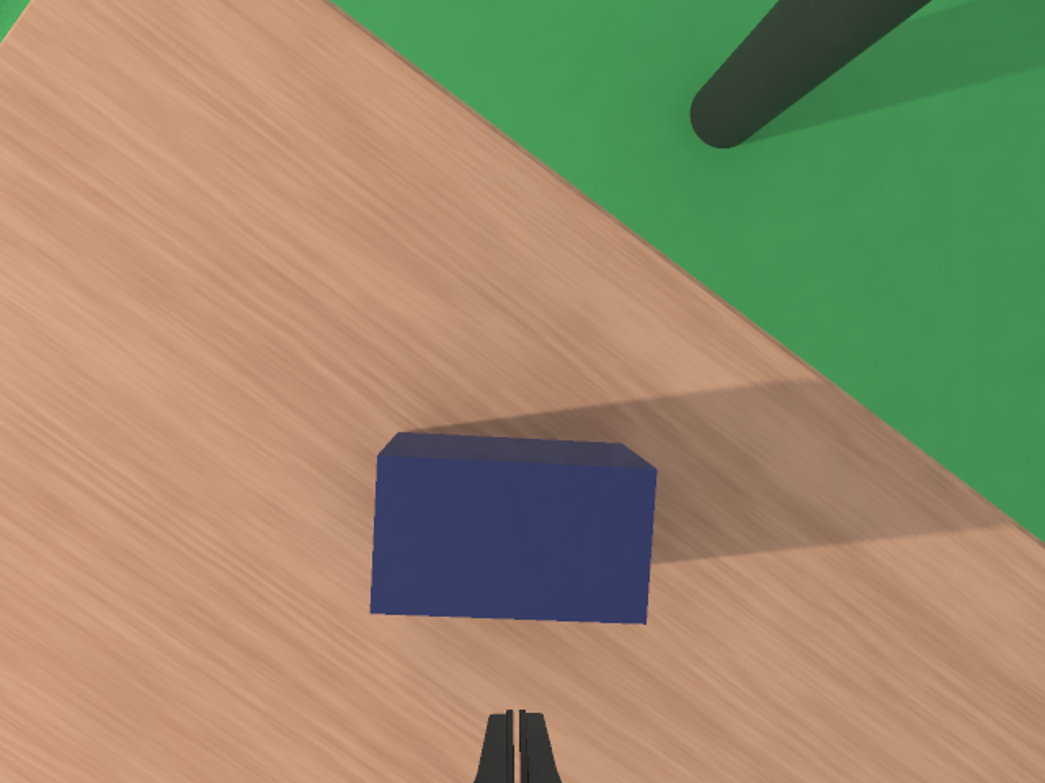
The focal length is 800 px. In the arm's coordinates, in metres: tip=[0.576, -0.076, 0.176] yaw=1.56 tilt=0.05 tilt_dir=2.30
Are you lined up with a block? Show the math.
Block: pixel (511, 529)
Where the gripper would land: (499, 547)
Gap right in the image: about 0.003 m
Gap up in the image: about 0.005 m
Image right, in the arm's axes = (cos(yaw), sin(yaw)) = (cos(1.56), sin(1.56)) = (0.011, 1.000)
Image up, in the arm's axes = (-sin(yaw), cos(yaw)) = (-1.000, 0.011)
Move = gap right * image right + gap up * image up = 0.003 * (0.011, 1.000) + 0.005 * (-1.000, 0.011) = (-0.005, 0.003) m
Goal = tip + move = (0.576, -0.076) + (-0.005, 0.003) = (0.571, -0.073) m
Length of the move = sqrt((-0.005)^2 + 0.003^2) = 0.006 m
Lined up (within 0.02 m)? 0.006 < 0.02, so yes
